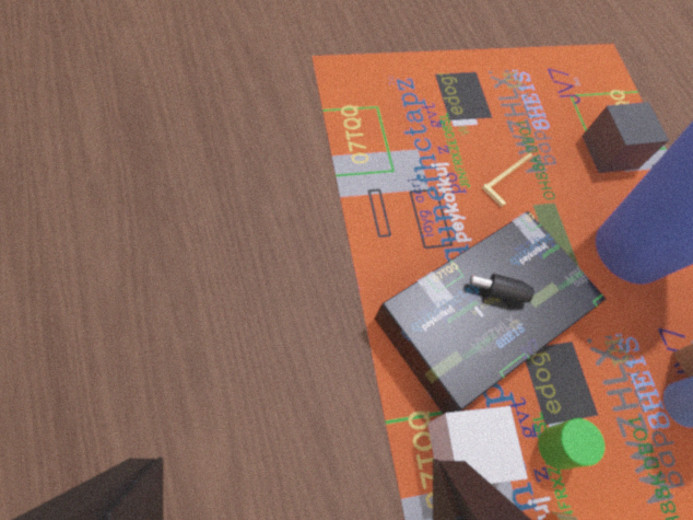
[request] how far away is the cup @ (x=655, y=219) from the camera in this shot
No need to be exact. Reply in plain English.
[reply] Depth: 28 cm.
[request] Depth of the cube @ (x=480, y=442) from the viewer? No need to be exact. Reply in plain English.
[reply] 25 cm, roughly.
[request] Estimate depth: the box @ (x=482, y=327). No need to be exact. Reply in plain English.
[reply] Its depth is about 28 cm.
